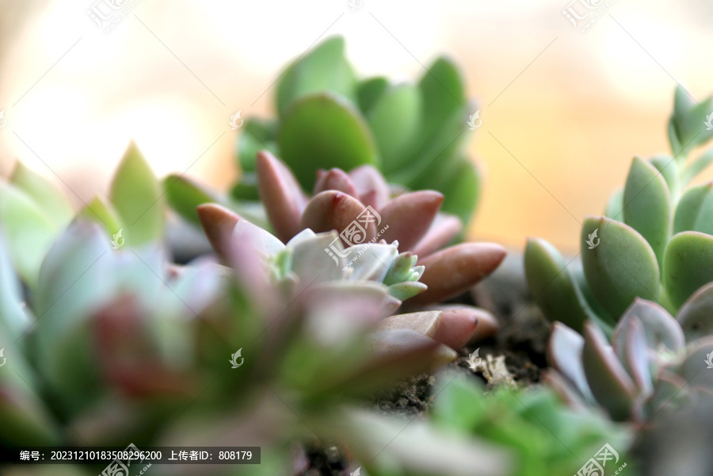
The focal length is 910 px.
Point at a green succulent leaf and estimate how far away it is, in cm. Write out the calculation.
Pixel: (648, 205)
Edge pixels: (637, 157), (660, 264)
Apparent span = √((660 − 637)² + (264 − 157)²) = 109 px
Real span ≈ 2.2 cm
Depth = focal length × real span / apparent span = 910 × 2.2 / 109 = 18.4 cm
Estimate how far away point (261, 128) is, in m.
0.242
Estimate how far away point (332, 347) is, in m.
0.125
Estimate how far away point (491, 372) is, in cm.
18.4
